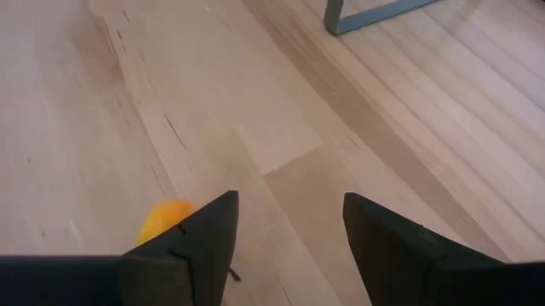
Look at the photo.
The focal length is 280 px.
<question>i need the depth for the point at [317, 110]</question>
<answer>~185 millimetres</answer>
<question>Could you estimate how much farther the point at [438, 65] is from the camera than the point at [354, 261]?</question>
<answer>~76 millimetres</answer>
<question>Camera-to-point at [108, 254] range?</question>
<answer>~137 millimetres</answer>
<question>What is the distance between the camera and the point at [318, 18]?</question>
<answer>~232 millimetres</answer>
